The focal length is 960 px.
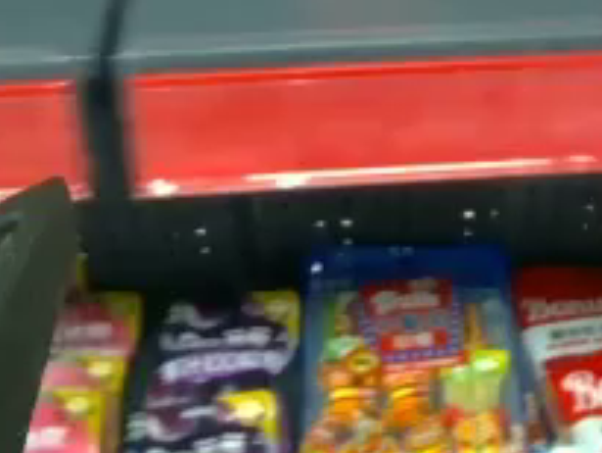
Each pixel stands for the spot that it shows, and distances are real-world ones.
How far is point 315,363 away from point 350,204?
0.440ft

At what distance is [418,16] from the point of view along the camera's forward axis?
0.32 m

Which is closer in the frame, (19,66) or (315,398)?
(19,66)

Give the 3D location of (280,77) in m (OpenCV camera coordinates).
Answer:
(-0.006, -0.047, 0.313)

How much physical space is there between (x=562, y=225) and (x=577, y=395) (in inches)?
6.71

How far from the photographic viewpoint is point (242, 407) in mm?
692

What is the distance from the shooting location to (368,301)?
735mm

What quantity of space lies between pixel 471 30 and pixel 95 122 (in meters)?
0.13

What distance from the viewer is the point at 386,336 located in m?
0.71

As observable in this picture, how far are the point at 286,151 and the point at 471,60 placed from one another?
0.221ft

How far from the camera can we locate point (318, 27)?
0.32m

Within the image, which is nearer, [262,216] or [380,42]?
[380,42]

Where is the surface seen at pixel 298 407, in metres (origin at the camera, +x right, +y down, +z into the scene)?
(-0.001, 0.131, 0.695)

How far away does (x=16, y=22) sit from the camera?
34.0 centimetres

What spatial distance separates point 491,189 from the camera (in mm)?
758

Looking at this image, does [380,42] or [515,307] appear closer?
[380,42]

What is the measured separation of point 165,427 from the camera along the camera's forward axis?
691mm

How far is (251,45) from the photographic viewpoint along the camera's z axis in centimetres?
31.3

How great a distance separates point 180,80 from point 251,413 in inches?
16.33

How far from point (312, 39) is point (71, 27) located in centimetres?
8.3

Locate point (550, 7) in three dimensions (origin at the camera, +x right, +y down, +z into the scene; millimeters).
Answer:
(85, -74, 323)
